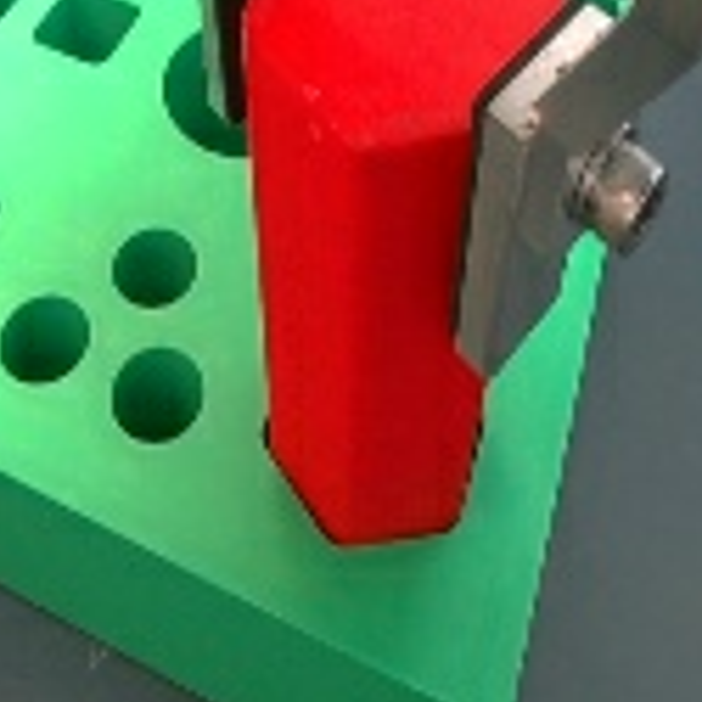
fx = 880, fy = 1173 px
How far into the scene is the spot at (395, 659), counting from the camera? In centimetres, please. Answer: 18 cm.
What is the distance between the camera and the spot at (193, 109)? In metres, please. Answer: 0.29 m.
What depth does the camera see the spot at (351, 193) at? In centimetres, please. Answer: 12 cm.
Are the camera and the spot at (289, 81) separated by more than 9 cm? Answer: Yes.
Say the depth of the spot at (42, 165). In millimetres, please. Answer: 244 mm.
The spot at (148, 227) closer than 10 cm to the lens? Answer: No.
